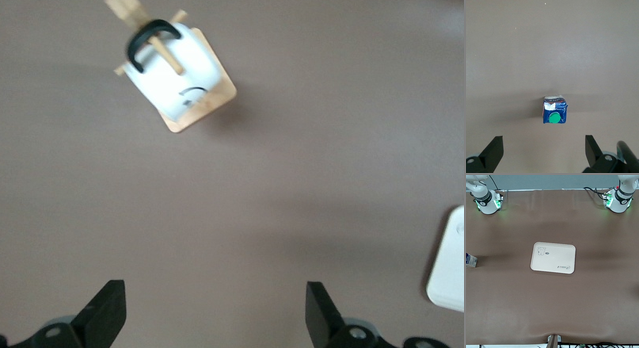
Q: Where along the depth axis is point (267, 13), counting from the camera in centimeters? Tell me briefly.
A: Estimated at 63.2 cm.
Q: Give me the range from the camera to point (134, 162). In centimeters, please. Answer in a sentence.
A: It's 66.3 cm away.
Q: Say the depth of point (7, 269). In centimeters, please. Tell me briefly.
A: Depth: 68.9 cm.
Q: What's the depth to point (232, 166) in centimeters? Tell me briefly.
A: Close to 65.3 cm.
Q: How far back from the lens is point (392, 66) in centimeters? Tell me briefly.
A: 62.7 cm.
Q: Please report the distance between the lens and point (166, 234). In centimeters, please. Tell me briefly.
A: About 66.8 cm from the camera.
